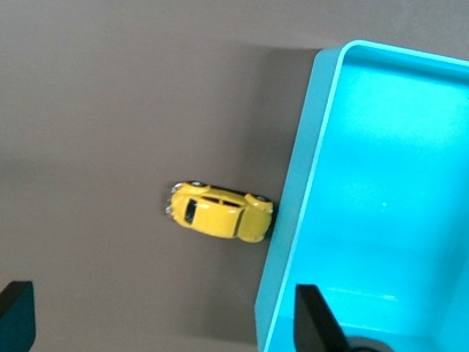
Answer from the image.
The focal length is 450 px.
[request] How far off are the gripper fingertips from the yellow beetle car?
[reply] 281 millimeters
